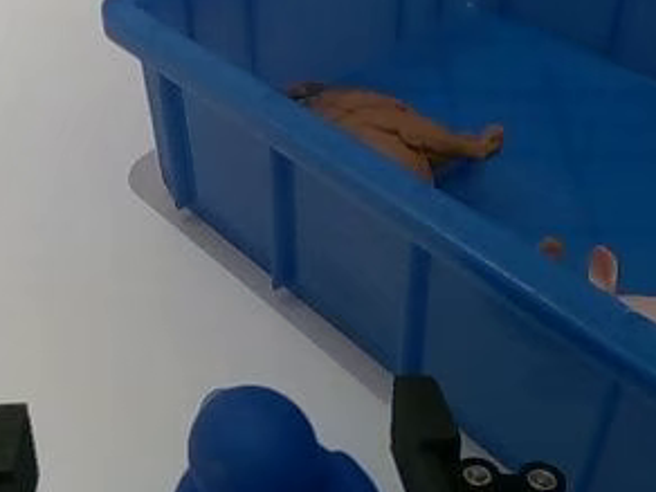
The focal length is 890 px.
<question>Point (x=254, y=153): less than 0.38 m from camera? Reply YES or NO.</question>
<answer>YES</answer>
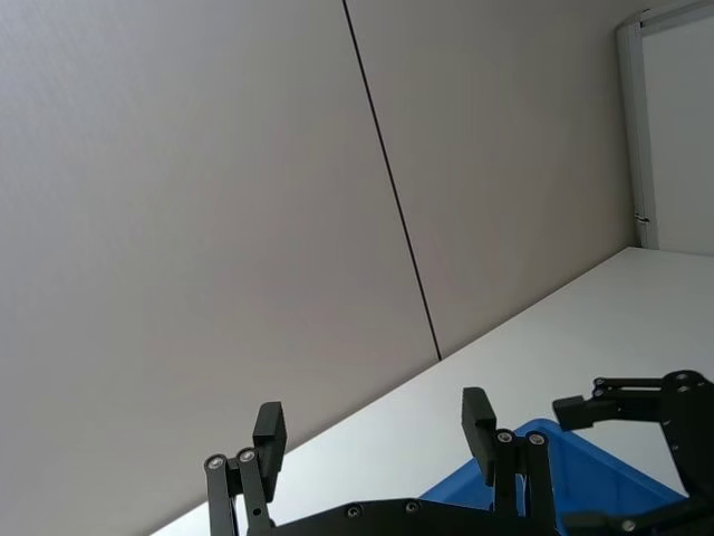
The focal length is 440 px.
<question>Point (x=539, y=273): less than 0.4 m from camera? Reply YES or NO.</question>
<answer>NO</answer>
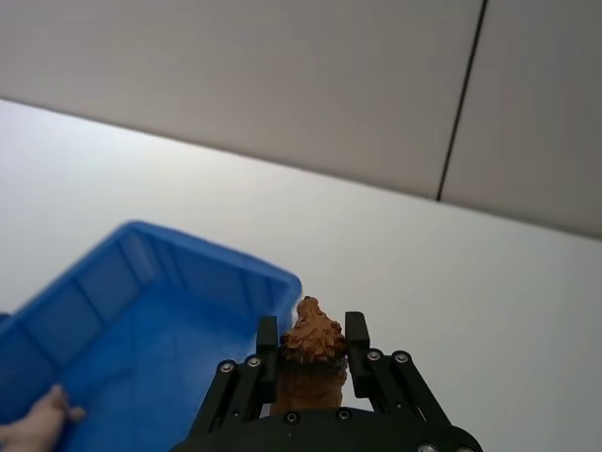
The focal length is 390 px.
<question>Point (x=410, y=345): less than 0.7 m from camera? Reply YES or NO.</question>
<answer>YES</answer>
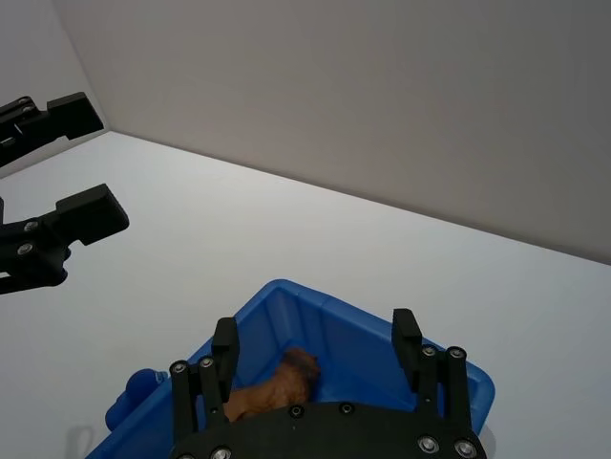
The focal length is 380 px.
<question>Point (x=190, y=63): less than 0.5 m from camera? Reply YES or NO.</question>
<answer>NO</answer>
